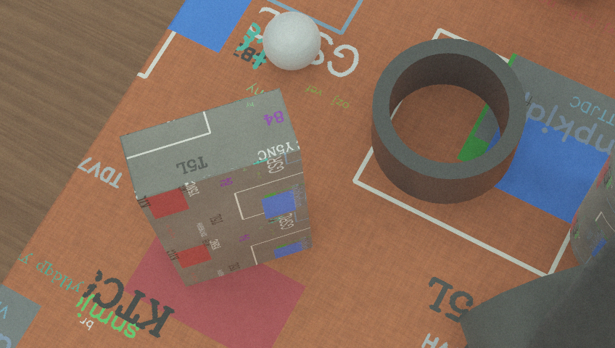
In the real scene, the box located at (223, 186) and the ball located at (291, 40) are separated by 0.190 meters, point to point.
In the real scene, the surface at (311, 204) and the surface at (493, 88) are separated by 0.142 meters, point to point.
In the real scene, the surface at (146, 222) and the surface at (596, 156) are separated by 0.303 meters, point to point.
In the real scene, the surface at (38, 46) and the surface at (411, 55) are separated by 1.234 meters, point to point.
